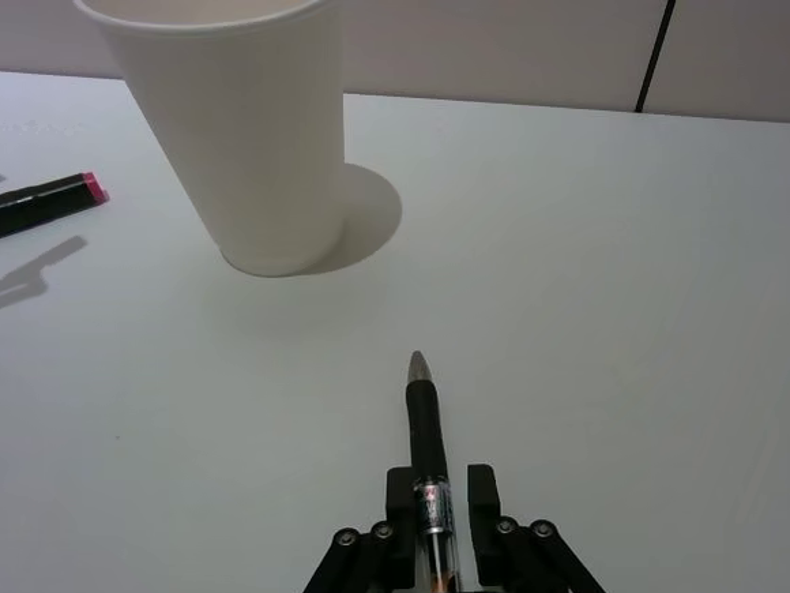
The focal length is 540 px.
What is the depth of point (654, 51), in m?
0.323
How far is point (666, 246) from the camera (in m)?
0.271
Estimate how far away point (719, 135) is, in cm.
33.6
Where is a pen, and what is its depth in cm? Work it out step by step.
Location: (432, 490)
Edges: (414, 474), (448, 471)
Size in the image = √((448 - 414)² + (474 - 471)²) = 34 px
True size ≈ 1.1 cm
Depth = focal length · true size / size in the image = 540 · 1.1 / 34 = 17.5 cm
